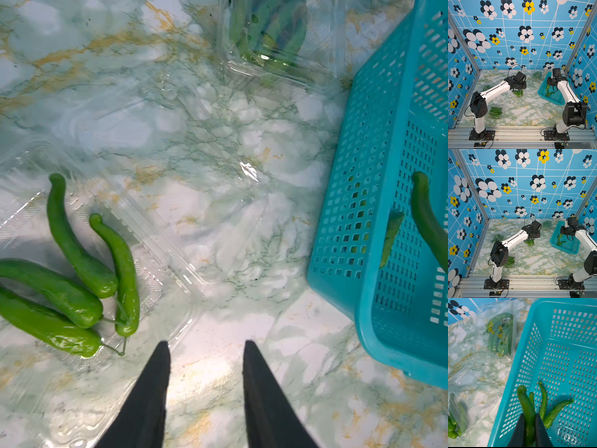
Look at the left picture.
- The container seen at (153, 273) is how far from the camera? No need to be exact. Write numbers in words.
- twenty-four centimetres
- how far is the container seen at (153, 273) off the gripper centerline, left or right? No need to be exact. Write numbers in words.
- left: five centimetres
